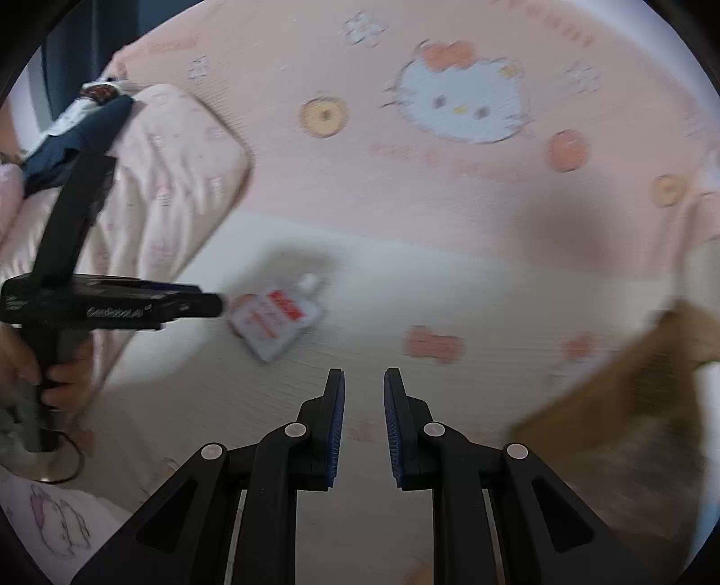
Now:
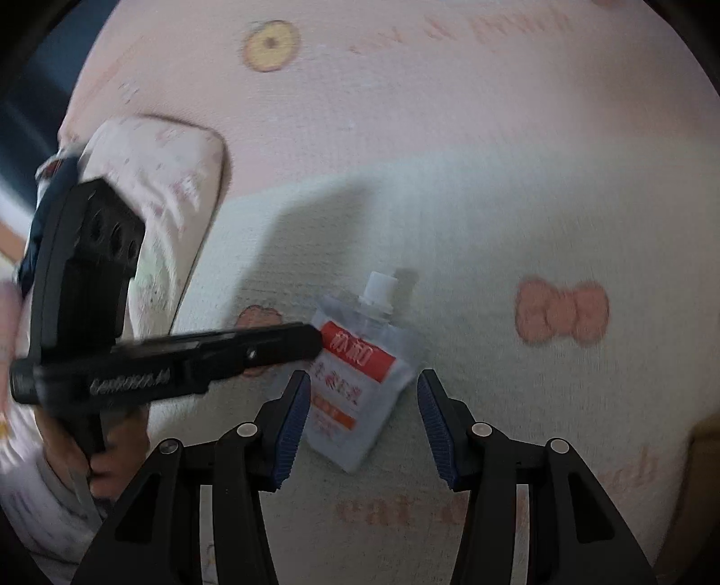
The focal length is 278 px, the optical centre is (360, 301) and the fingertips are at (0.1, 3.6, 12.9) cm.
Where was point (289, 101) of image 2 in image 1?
[315, 163]
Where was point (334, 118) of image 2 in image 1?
[340, 190]
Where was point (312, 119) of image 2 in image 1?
[324, 184]
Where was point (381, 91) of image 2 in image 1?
[381, 185]
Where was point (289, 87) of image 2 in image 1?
[320, 153]
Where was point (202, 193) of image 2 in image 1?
[224, 195]
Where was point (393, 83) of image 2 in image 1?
[390, 184]
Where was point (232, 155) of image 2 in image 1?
[255, 176]
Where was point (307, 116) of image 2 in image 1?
[322, 180]
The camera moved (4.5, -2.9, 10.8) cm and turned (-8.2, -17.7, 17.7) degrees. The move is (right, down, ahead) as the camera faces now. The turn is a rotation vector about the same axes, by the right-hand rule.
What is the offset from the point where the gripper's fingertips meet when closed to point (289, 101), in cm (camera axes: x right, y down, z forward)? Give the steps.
Match in image 1: (315, 163)
Lens distortion: too large to triangulate
Depth by eye ≈ 20.1 cm
Right of the camera ≈ -6.6 cm
Down from the camera ≈ -18.4 cm
From the fingertips = (right, down, depth) − fingertips = (-6.6, -18.4, 20.1) − (0.1, 3.6, 12.9) = (-6.7, -22.0, 7.2) cm
Between the fingers? no
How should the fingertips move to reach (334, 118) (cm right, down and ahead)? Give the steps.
Match in image 1: (340, 190)
Lens distortion: large, but it mostly cancels out here
Without the rotation = (340, 190) rotated by (8.2, 17.7, -17.7) degrees = (385, 139)
Parallax in x = 385 − 334 = 51 px
Pixels from centre = 385 − 360 = 25 px
Depth = (focal length × move right − pixels from centre × move ahead) ÷ parallax = (278 × 4.5 − 25 × 10.8) ÷ 51 = (1251 − 270) ÷ 51 = 981 ÷ 51 = 19.2 cm
Right of the camera ≈ -2.2 cm
Down from the camera ≈ -15.1 cm
From the fingertips = (right, down, depth) − fingertips = (-2.2, -15.1, 19.2) − (0.1, 3.6, 12.9) = (-2.3, -18.7, 6.3) cm
Between the fingers? no
